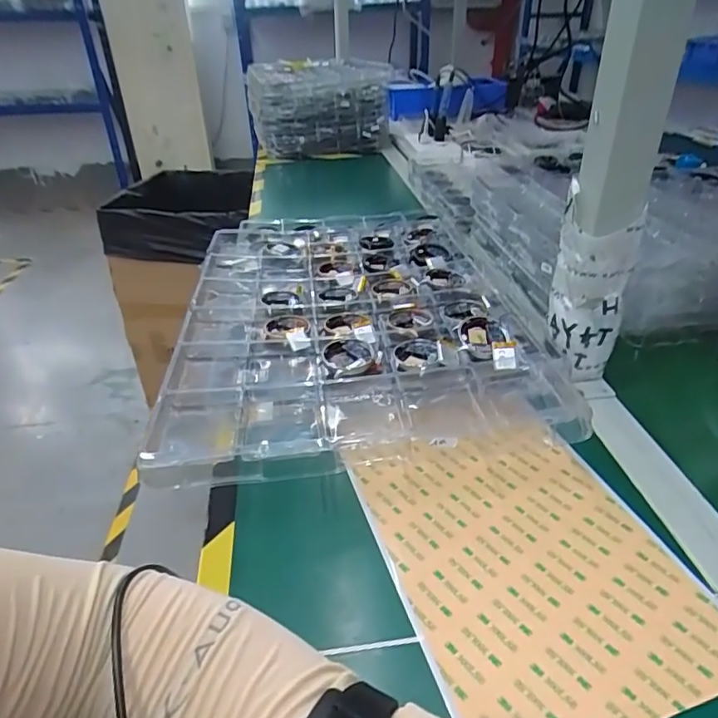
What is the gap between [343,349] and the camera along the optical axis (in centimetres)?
46.2

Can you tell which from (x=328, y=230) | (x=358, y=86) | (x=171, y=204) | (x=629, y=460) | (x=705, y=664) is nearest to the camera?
(x=705, y=664)

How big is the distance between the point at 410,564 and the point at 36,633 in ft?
0.66

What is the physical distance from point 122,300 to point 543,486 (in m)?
1.42

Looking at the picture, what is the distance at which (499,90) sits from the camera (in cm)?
141.3

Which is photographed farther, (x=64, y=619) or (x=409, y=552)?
(x=409, y=552)

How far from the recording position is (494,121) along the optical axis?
1271mm

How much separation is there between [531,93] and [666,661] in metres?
1.62

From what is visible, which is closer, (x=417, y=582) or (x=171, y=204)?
(x=417, y=582)

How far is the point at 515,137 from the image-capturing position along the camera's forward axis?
3.922 feet

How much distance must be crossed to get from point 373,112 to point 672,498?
3.635 ft

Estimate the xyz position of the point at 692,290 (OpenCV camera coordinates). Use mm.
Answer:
(321, -66, 515)

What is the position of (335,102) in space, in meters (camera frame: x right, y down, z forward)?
(-0.054, -0.587, 1.226)

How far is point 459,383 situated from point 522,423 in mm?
57

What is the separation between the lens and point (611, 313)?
43.7cm

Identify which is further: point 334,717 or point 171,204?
point 171,204

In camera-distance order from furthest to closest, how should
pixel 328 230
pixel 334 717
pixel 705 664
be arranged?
pixel 328 230, pixel 705 664, pixel 334 717

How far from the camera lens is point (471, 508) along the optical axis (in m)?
0.37

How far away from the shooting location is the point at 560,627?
0.30m

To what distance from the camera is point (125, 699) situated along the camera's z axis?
0.22 meters

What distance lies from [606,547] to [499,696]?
12.1cm

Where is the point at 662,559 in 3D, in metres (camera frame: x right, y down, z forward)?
(0.184, 0.121, 0.324)

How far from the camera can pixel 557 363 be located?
1.444 ft
